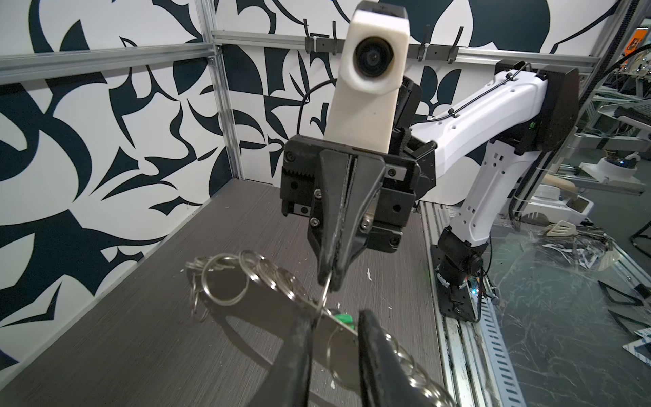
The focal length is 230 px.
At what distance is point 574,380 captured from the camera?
410mm

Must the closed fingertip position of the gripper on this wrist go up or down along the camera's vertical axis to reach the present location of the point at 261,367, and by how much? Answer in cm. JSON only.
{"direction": "down", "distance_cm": 23.7}

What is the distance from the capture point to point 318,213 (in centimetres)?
17.0

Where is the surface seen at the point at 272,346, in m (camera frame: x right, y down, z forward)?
(-0.118, 0.271, 0.432)

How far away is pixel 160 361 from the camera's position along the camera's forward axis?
1.324ft

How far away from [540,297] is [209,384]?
719mm

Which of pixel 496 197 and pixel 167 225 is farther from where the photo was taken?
pixel 167 225

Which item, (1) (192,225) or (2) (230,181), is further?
(2) (230,181)

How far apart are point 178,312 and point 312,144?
50.7cm

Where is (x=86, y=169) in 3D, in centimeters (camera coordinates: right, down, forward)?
(-50.6, -4.7, 46.4)

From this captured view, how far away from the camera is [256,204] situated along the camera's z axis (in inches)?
30.50

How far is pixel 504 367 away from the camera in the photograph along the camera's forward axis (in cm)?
42.1

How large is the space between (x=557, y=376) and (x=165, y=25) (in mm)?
1102

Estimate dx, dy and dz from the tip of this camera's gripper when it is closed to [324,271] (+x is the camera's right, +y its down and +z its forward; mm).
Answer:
(-4, -14, 23)

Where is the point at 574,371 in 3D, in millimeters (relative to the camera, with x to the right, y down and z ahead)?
(445, 307, 420)

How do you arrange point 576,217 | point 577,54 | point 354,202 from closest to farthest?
point 354,202, point 577,54, point 576,217

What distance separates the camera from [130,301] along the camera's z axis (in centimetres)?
48.6

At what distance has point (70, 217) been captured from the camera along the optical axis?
1.476ft

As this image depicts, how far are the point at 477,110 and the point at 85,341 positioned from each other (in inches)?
29.48

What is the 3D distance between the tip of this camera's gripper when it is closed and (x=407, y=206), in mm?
90

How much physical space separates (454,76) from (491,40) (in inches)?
3.95

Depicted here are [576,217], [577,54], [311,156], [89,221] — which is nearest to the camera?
[311,156]

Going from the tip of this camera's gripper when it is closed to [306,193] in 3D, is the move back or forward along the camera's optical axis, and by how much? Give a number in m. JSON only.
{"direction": "forward", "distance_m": 0.082}

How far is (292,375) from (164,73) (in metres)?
0.763

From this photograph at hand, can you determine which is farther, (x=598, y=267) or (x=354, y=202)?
(x=598, y=267)

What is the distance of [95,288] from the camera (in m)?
0.505

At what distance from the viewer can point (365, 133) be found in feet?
0.565
